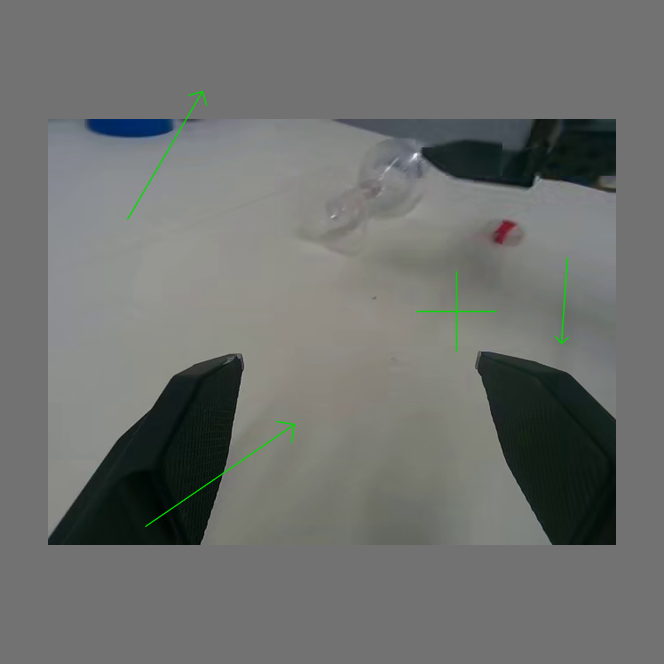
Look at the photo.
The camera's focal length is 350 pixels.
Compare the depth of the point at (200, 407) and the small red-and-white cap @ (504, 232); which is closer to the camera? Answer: The point at (200, 407)
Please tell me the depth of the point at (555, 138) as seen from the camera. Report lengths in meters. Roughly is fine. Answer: 0.21 meters
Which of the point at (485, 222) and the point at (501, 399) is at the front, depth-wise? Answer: The point at (501, 399)
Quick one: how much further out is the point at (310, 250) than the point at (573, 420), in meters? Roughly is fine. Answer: 0.24 meters
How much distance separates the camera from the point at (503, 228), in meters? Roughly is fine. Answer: 0.36 meters
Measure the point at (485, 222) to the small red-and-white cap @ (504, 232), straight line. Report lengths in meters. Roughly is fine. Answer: 0.03 meters
